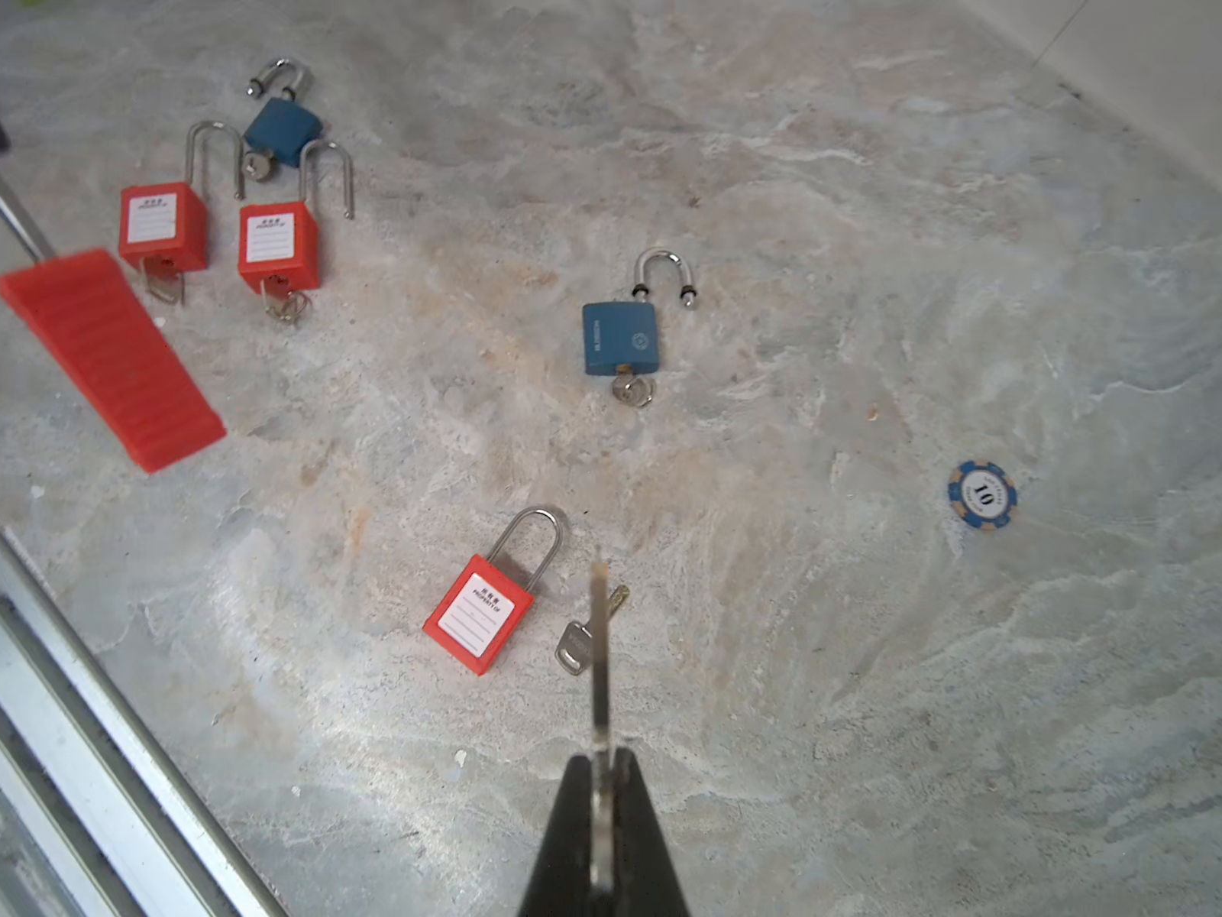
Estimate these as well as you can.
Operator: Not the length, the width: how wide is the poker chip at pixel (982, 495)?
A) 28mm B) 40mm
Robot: B
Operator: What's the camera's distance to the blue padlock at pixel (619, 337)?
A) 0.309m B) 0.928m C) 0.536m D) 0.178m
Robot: A
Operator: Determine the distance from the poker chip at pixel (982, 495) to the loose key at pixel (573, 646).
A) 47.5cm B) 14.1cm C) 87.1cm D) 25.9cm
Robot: D
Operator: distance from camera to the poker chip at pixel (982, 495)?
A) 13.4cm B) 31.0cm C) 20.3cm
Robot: B
